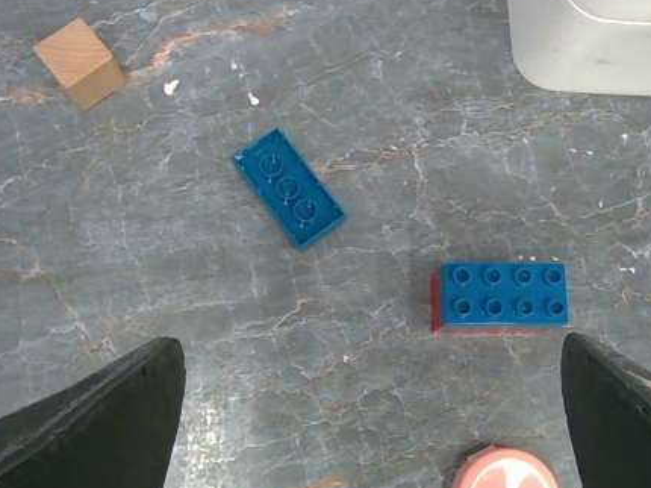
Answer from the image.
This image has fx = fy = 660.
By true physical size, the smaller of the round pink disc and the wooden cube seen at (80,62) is the wooden cube.
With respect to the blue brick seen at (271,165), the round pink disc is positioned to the right in the frame.
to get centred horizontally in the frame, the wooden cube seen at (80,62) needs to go right.
